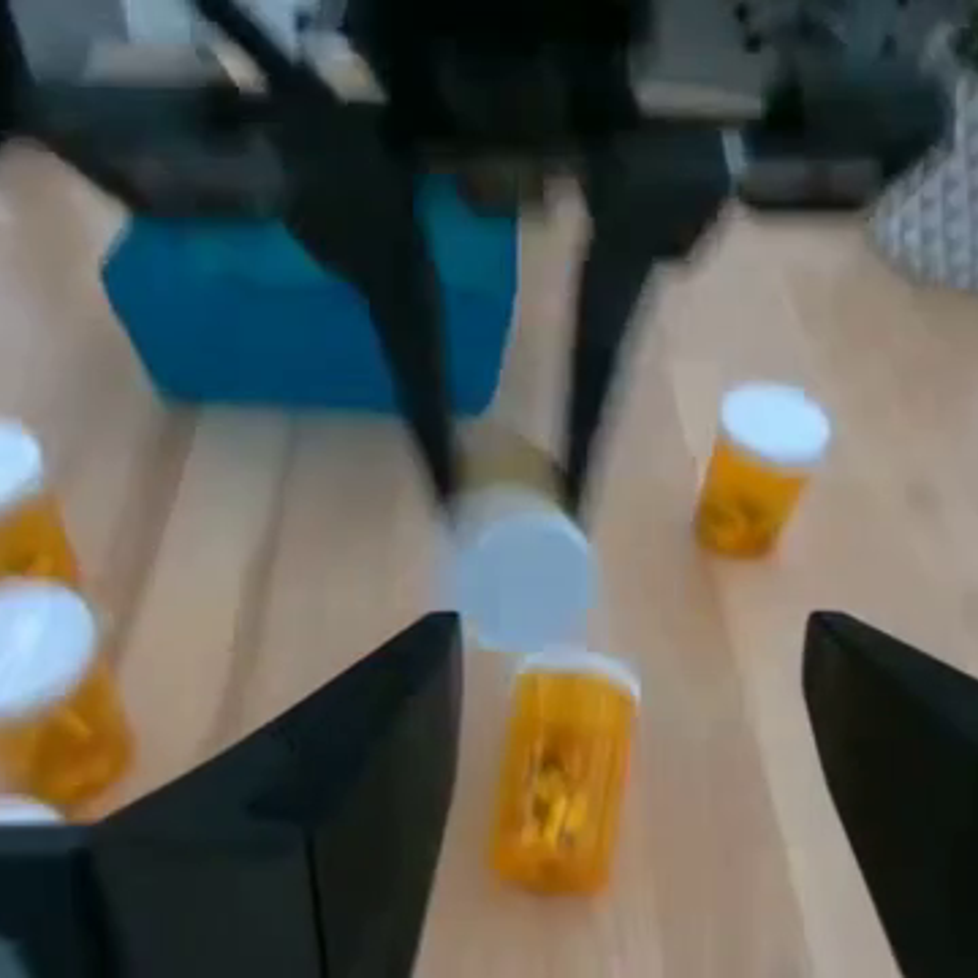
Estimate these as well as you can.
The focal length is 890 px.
Operator: Scanning the image column by column from left to right, which do you reach first, the white cap seen at (9, 647) or the pale round cap seen at (775, 422)?
Robot: The white cap
Operator: Suppose a hand presses on the camera-view left side of the white cap seen at (9, 647) and shoves it sideways; will the white cap seen at (9, 647) go away from the gripper or toward the gripper?
Robot: Toward the gripper
Operator: If the image gets a direction arrow showing which way the gripper must move to reach the pale round cap seen at (775, 422), does it point right or left?
Robot: Right
